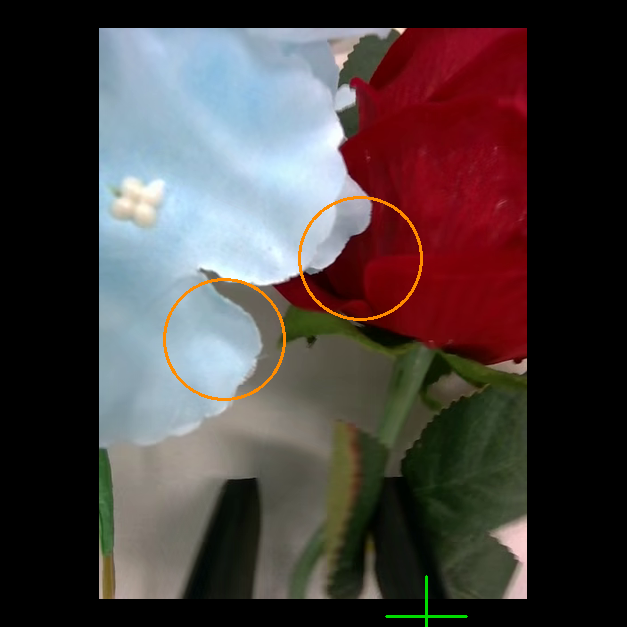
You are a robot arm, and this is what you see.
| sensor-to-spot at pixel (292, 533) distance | 10.3 centimeters |
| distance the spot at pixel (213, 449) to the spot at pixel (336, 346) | 5.0 centimeters |
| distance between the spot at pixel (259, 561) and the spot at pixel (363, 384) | 6.1 centimeters |
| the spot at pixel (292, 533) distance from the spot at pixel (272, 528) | 0.6 centimeters |
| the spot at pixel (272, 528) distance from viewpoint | 10.4 centimeters |
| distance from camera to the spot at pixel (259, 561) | 10.3 centimeters |
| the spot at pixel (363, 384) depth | 10.9 centimeters |
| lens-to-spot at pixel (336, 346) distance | 11.1 centimeters |
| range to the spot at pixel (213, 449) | 10.8 centimeters |
